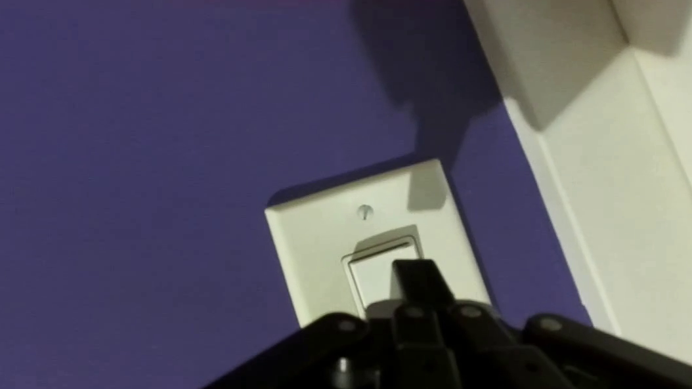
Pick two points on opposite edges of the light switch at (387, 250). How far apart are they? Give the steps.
Actual size ≈ 8.1 cm
Opposite edges: (285, 279), (465, 228)
Size in the image = sqrt((465 - 285)^2 + (279 - 228)^2) = 187 px
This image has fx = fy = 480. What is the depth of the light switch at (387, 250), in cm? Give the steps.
Distance from the camera = focal length * actual size / size in the image = 480 * 8.1 / 187 = 20.8 cm
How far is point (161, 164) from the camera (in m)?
0.203
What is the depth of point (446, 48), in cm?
22.1
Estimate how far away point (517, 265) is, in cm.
21.5
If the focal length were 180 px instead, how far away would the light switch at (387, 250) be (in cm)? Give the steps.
Distance from the camera = focal length * actual size / size in the image = 180 * 8.1 / 187 = 7.8 cm
